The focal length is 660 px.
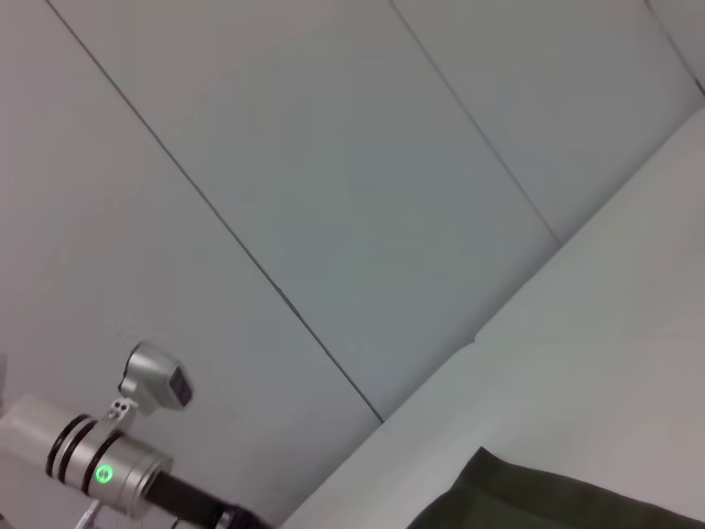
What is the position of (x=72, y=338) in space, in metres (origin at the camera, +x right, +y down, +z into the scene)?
(-0.336, 0.084, 0.789)

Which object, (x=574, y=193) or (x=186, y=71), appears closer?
(x=186, y=71)

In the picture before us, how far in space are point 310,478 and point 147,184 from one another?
1.390ft

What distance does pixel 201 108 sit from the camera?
0.868 meters

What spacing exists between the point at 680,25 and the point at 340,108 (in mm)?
589

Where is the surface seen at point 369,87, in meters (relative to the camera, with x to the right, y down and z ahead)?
(0.015, -0.254, 0.947)

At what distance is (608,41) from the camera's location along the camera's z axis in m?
1.086

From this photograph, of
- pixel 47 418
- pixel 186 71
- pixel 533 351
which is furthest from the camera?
pixel 186 71

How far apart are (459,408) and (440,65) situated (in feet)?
1.680

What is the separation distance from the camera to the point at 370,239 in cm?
92.3

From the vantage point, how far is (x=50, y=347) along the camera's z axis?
2.562 feet

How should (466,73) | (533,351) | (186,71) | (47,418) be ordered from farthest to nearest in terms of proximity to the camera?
(466,73), (186,71), (533,351), (47,418)

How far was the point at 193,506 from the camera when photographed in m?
0.562

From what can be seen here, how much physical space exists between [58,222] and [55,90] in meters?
0.160

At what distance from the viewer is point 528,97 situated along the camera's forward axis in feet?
3.381

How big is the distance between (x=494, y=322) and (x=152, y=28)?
59.1 cm

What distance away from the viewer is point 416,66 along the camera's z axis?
0.974 m

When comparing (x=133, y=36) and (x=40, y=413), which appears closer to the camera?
(x=40, y=413)

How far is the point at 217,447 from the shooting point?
2.703 ft

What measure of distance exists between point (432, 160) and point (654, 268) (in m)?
0.357

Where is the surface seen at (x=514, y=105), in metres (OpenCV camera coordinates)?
(0.237, -0.247, 1.021)

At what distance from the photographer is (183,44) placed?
0.869m
